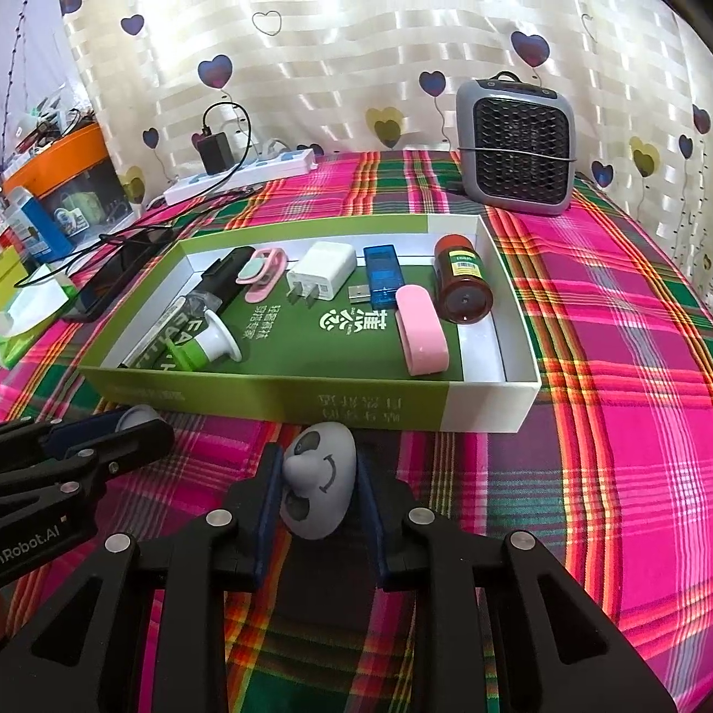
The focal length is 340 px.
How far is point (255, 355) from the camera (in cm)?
19.2
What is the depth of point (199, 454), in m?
0.156
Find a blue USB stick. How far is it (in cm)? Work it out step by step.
Position in the image: (383, 266)
Endpoints: (367, 279), (401, 274)
Size in pixels = √((401 − 367)² + (279 − 274)²) = 34 px
True size ≈ 2.0 cm
Depth = focal length × true size ÷ size in pixels = 340 × 2.0 ÷ 34 = 20.0 cm
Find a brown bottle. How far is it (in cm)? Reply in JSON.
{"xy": [465, 298], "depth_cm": 16.0}
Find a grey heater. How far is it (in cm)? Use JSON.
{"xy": [516, 135], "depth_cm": 20.1}
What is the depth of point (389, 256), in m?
0.204
